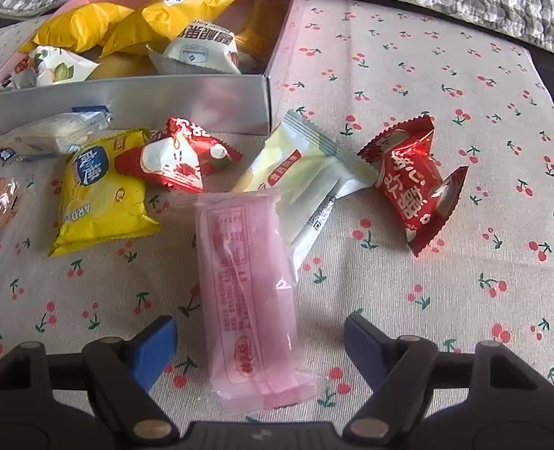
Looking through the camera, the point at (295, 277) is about 0.176 meters away.
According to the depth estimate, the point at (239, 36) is 0.240 meters from the camera.
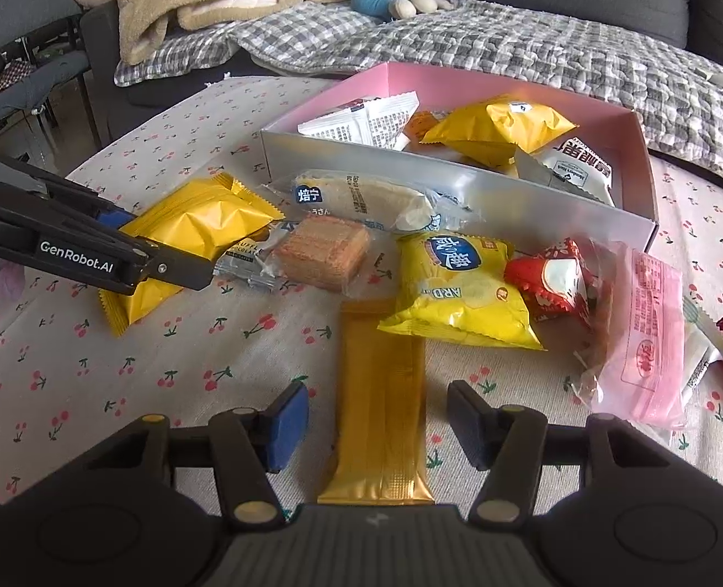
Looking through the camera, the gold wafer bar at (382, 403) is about 0.148 meters away.
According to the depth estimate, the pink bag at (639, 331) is 0.133 meters from the camera.
